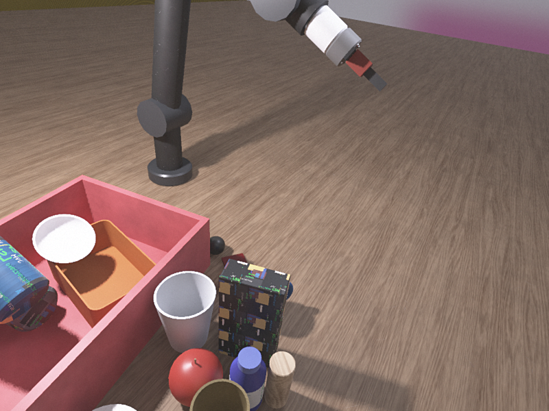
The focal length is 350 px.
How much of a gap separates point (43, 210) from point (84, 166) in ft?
1.184

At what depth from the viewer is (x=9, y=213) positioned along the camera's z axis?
773 millimetres

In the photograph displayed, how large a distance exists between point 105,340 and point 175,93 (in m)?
0.562

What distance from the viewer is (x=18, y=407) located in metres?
0.356

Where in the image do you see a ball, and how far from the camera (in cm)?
[217, 245], 70.7 cm

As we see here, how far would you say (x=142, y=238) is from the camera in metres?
0.727

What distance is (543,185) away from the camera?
1.137m

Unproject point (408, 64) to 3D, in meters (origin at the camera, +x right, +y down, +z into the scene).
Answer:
(0.956, -1.005, 2.462)

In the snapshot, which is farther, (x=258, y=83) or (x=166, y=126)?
(x=258, y=83)

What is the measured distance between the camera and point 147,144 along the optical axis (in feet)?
3.607

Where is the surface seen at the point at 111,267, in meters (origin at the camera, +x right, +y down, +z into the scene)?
(-0.315, 0.120, 0.667)

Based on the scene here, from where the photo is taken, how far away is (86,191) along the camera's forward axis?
2.347ft

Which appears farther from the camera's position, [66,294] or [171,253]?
[66,294]

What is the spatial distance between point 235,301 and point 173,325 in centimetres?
10.2

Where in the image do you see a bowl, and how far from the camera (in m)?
(64, 238), 0.613 m

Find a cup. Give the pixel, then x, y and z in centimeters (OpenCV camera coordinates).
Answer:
[184, 303], at (-14.9, 16.2, 57.1)

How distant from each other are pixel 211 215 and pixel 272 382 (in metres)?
0.461

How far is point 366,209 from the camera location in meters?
0.925

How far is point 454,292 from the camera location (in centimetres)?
71.1

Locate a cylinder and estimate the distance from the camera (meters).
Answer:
(279, 379), 0.446 meters

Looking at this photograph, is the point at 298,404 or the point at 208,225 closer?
the point at 298,404
